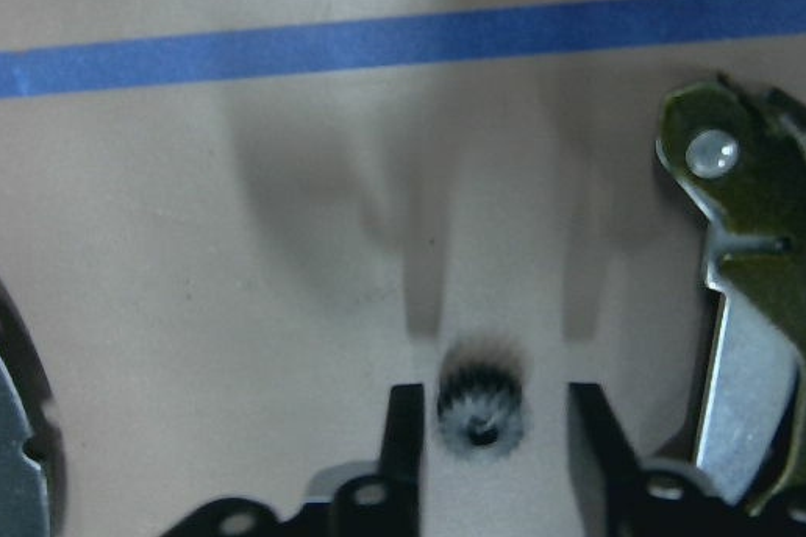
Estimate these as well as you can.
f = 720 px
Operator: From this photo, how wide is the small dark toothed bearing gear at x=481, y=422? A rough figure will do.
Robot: 0.02 m
